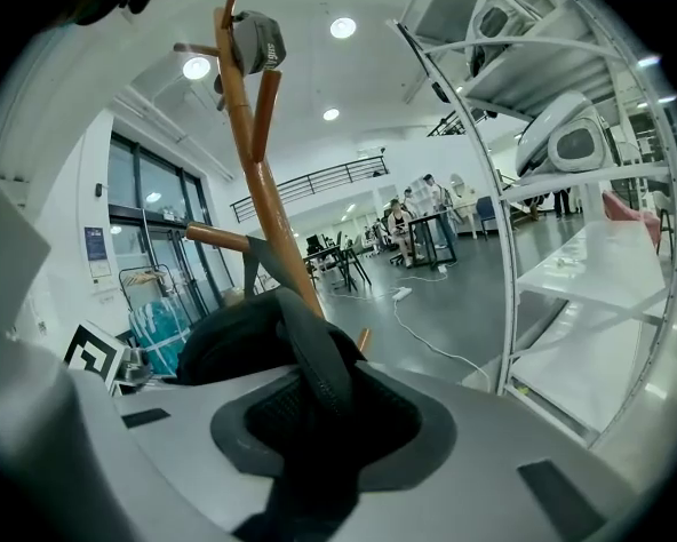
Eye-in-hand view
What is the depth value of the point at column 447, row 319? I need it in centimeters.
111.1 centimeters
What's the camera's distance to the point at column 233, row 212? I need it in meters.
5.222 meters
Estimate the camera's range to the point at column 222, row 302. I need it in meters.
3.813 meters
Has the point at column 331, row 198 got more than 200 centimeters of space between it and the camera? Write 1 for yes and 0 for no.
1
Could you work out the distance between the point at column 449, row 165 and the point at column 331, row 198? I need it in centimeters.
372.3 centimeters
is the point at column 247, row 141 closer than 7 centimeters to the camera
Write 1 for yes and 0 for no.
0
